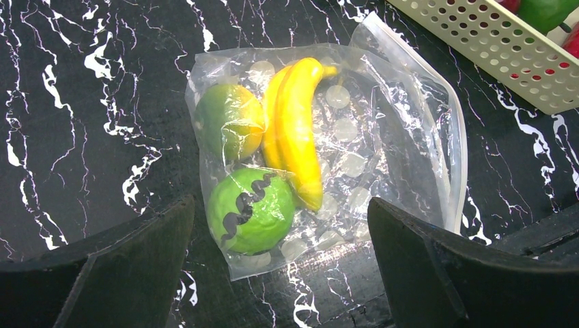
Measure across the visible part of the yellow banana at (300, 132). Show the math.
Real span ~ 13.2 cm
Edge pixels: (294, 188), (309, 57)
Span in the image = sqrt((309 - 294)**2 + (188 - 57)**2) = 132 px
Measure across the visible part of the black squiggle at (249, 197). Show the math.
Real span ~ 6.8 cm
Edge pixels: (221, 239), (266, 173)
Span in the image = sqrt((266 - 221)**2 + (239 - 173)**2) = 80 px
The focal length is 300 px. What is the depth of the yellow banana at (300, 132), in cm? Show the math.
Distance from the camera = focal length * real span / span in the image = 300 * 13.2 / 132 = 30.0 cm
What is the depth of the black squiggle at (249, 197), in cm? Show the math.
Distance from the camera = focal length * real span / span in the image = 300 * 6.8 / 80 = 25.5 cm
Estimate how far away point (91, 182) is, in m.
0.309
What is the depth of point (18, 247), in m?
0.293
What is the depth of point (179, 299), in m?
0.300
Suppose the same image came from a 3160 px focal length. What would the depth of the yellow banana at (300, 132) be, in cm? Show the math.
Distance from the camera = focal length * real span / span in the image = 3160 * 13.2 / 132 = 316.0 cm
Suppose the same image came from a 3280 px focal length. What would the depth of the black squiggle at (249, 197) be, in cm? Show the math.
Distance from the camera = focal length * real span / span in the image = 3280 * 6.8 / 80 = 278.8 cm
